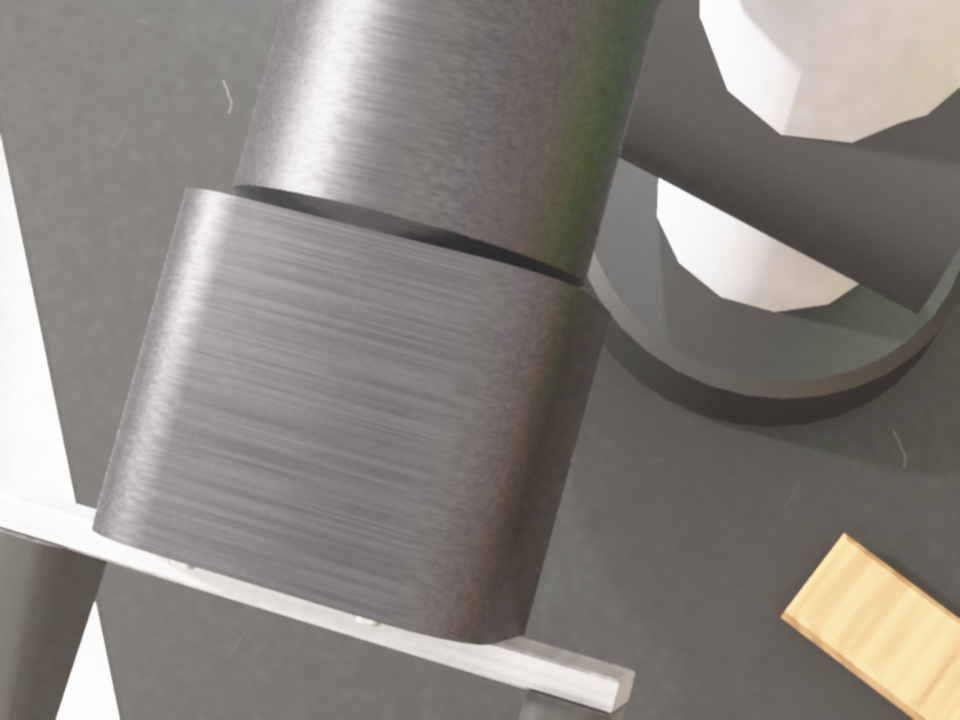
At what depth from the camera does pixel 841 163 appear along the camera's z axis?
1.376 feet

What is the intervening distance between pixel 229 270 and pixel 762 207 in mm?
181

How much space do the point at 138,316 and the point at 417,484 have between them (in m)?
0.291

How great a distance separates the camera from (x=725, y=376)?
520 millimetres

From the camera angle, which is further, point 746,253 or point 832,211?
point 746,253

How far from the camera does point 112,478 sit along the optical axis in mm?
306

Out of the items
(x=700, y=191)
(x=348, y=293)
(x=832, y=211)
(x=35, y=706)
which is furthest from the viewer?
(x=700, y=191)

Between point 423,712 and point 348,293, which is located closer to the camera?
point 348,293

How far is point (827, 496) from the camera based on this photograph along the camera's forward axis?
543 millimetres

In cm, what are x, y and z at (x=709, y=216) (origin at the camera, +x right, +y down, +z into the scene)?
(6.3, -3.9, 49.1)

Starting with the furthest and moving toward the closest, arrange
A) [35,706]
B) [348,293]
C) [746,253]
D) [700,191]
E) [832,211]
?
[746,253] > [700,191] > [832,211] > [35,706] > [348,293]

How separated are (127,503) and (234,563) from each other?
0.072 feet

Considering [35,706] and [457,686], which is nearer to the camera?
[35,706]

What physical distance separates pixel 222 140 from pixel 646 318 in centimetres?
15.6

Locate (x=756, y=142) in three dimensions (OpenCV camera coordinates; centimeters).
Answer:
(6.6, -5.2, 42.6)

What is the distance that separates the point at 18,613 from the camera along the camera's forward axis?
0.321m

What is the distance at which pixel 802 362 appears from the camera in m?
0.520

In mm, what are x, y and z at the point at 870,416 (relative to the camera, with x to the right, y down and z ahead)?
(120, 17, 551)

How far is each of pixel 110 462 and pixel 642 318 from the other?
9.62 inches

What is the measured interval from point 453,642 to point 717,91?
6.84 inches

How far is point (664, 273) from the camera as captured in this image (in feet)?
1.737

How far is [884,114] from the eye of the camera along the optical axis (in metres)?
0.403

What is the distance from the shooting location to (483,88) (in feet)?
0.963
